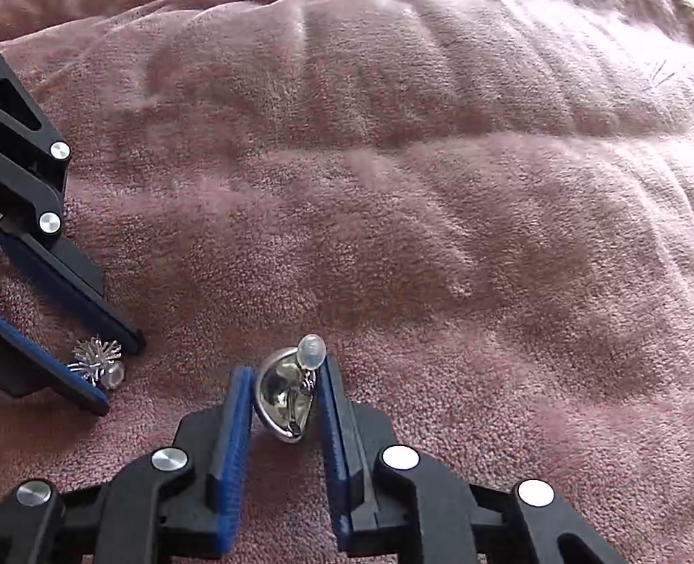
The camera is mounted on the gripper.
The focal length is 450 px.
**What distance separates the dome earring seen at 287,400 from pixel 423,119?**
0.141 m

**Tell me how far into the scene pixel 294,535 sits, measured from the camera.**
0.106 m

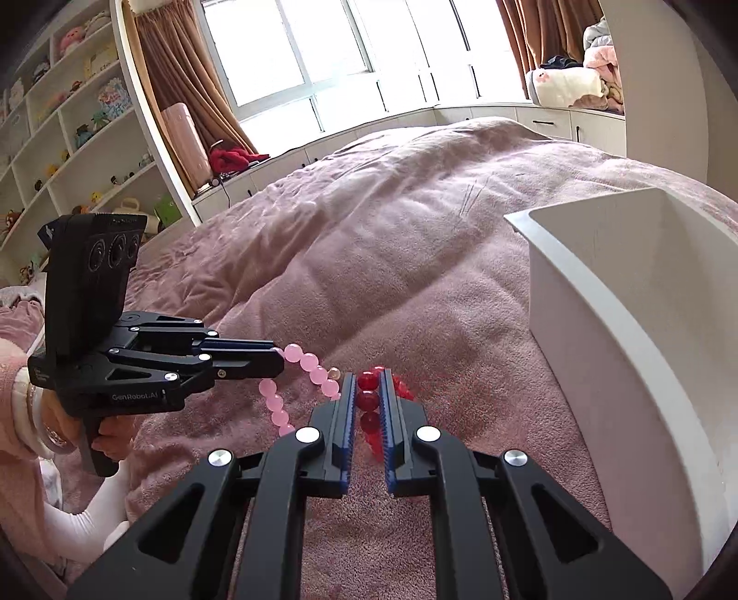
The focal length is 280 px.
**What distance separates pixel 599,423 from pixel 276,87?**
2.468 m

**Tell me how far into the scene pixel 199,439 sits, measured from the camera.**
0.204 m

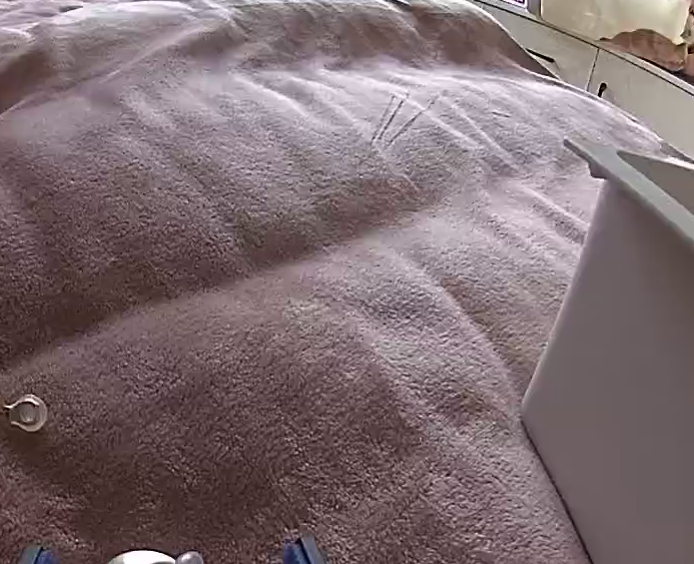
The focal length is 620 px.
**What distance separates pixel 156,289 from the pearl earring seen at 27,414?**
0.068 m

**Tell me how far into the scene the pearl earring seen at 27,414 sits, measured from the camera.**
0.147 m

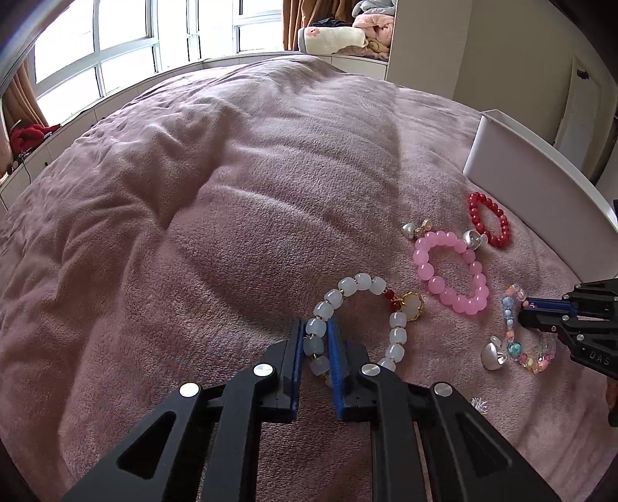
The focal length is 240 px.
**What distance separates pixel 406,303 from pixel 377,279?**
0.024 m

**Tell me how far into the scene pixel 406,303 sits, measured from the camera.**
0.137 m

